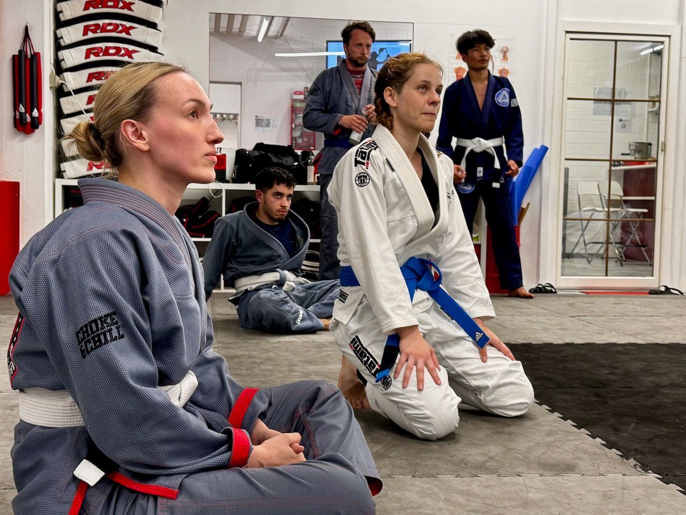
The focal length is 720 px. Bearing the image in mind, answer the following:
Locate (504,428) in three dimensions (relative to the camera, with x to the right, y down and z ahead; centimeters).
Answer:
(51, 54, 228)

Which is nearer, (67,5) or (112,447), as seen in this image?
(112,447)

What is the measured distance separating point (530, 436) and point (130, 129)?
5.04 feet

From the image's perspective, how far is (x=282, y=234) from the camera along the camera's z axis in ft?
14.0

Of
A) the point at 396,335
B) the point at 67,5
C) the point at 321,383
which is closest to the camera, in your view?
the point at 321,383

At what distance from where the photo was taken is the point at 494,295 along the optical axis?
571 cm

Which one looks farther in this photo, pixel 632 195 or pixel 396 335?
pixel 632 195

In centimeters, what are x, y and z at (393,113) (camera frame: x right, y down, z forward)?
(17, -48, 242)

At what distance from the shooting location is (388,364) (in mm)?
2162

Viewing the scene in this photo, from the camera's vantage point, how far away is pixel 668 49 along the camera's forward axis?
6.40 meters

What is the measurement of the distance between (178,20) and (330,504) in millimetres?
5477

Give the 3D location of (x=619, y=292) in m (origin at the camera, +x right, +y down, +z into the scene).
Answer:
(2.46, 0.31, 6.43)

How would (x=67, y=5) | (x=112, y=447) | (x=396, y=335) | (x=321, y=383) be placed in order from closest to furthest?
(x=112, y=447), (x=321, y=383), (x=396, y=335), (x=67, y=5)

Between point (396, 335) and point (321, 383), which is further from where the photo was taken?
point (396, 335)

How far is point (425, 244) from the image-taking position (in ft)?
7.85

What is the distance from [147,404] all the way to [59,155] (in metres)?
5.18

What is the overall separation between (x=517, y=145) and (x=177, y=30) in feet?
9.56

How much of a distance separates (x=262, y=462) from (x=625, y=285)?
5.93 m

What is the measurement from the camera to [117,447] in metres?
1.09

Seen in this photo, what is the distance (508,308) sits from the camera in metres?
4.96

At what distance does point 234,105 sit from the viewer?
6051 millimetres

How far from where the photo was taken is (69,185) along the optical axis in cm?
570

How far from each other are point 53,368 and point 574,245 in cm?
595
